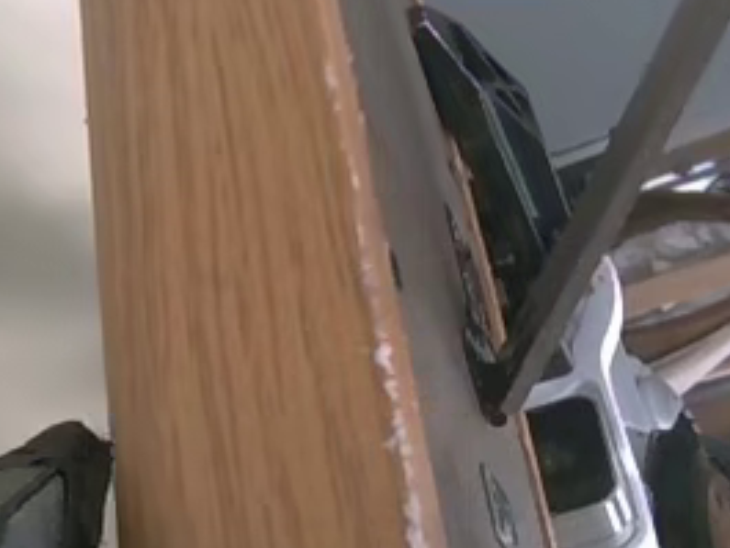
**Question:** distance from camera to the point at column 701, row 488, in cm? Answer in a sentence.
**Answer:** It's 8.9cm away.

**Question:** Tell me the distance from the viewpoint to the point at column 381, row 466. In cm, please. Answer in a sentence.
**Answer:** It's about 7.8cm away.

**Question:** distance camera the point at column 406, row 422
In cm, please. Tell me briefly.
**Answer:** Close to 8.0cm.

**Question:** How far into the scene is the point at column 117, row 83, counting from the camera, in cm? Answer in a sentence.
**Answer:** I'd estimate 10.5cm.

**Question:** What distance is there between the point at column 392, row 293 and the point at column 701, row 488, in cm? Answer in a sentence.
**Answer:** I'd say 3.0cm.

